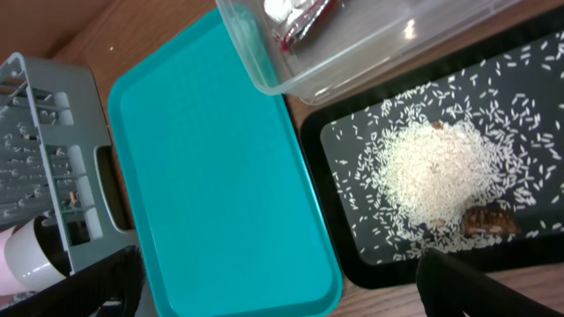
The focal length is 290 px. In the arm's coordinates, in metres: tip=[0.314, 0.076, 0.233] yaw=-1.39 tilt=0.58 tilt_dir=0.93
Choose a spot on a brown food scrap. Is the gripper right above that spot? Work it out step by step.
Brown food scrap: at (488, 219)
Going straight down, the gripper lands at: (369, 187)
Offset right in the picture ≈ 0.107 m
Offset up in the picture ≈ -0.022 m
Picture right, in the arm's axes = (cos(yaw), sin(yaw)) = (cos(-1.39), sin(-1.39)) = (0.180, -0.984)
Picture up, in the arm's axes = (-sin(yaw), cos(yaw)) = (0.984, 0.180)
Move = offset right · picture right + offset up · picture up = 0.107 · (0.180, -0.984) + (-0.022) · (0.984, 0.180) = (-0.002, -0.109) m
Target = tip + move = (0.314, 0.076) + (-0.002, -0.109) = (0.312, -0.033) m
Length of the move = √((-0.002)² + (-0.109)²) = 0.109 m
Lined up (within 0.02 m)? 0.109 ≥ 0.02, so no
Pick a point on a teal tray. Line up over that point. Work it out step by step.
Teal tray: at (238, 250)
Going straight down, the gripper lands at: (369, 187)
Offset right in the picture ≈ -0.169 m
Offset up in the picture ≈ -0.095 m
Picture right, in the arm's axes = (cos(yaw), sin(yaw)) = (cos(-1.39), sin(-1.39)) = (0.180, -0.984)
Picture up, in the arm's axes = (-sin(yaw), cos(yaw)) = (0.984, 0.180)
Move = offset right · picture right + offset up · picture up = -0.169 · (0.180, -0.984) + (-0.095) · (0.984, 0.180) = (-0.124, 0.149) m
Target = tip + move = (0.314, 0.076) + (-0.124, 0.149) = (0.190, 0.225) m
Length of the move = √((-0.124)² + 0.149²) = 0.194 m
Lined up before moving (within 0.02 m)? 0.194 ≥ 0.02, so no
